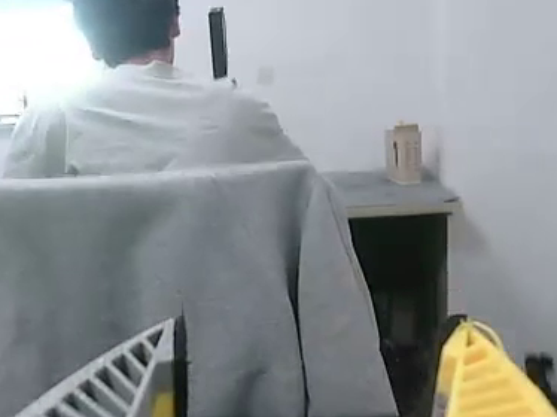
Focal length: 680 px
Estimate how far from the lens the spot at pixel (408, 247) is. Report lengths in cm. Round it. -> 204
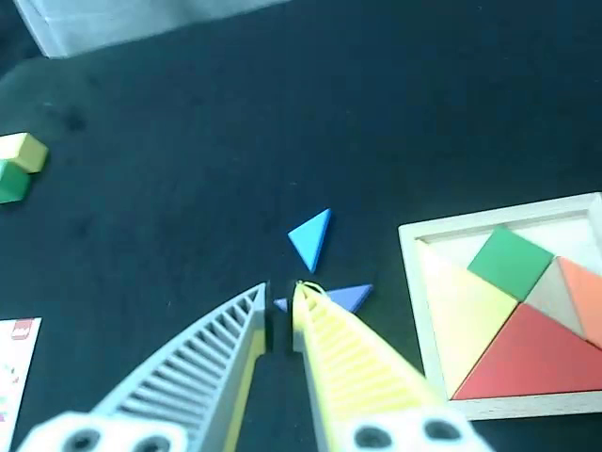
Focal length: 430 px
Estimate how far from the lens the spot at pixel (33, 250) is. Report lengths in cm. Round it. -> 38
